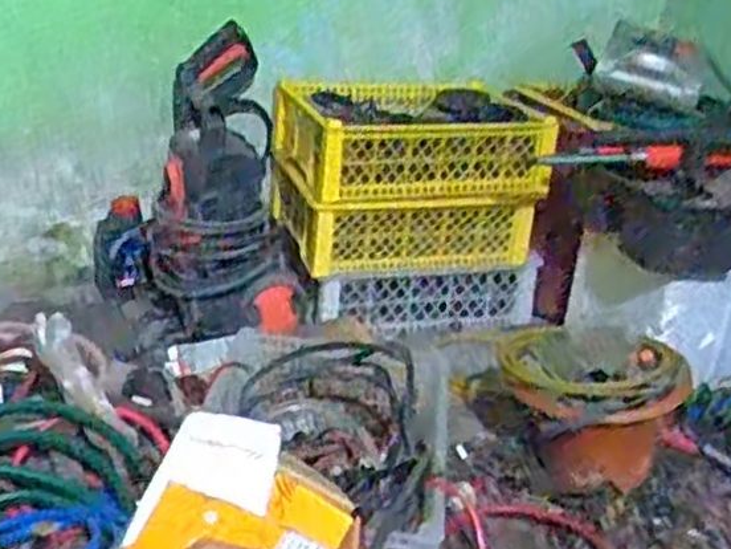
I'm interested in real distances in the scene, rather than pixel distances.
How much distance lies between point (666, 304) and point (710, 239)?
112mm

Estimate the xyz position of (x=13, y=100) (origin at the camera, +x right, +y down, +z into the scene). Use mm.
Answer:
(-582, -288, 1562)

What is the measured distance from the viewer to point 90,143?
1.605 m

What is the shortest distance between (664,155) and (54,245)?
1011 mm

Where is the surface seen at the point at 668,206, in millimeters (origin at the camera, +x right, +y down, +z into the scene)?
(449, -101, 1418)

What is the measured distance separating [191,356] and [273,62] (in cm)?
51.4

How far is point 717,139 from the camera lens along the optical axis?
4.594 ft

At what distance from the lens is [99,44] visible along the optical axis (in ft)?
5.055

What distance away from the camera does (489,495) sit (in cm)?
122.6

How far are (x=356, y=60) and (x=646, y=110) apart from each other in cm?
48.1

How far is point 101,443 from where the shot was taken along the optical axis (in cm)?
117.5

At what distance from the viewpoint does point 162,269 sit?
1.552m

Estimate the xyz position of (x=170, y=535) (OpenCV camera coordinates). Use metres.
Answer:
(-0.139, 0.185, 0.671)

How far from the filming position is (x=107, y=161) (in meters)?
1.619

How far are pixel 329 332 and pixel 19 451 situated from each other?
550 millimetres

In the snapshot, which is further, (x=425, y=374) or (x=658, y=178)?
(x=425, y=374)

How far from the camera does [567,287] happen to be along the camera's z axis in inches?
60.89

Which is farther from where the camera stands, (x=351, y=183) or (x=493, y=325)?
(x=493, y=325)

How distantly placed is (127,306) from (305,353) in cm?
41.8

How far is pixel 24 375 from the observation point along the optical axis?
129.9 cm
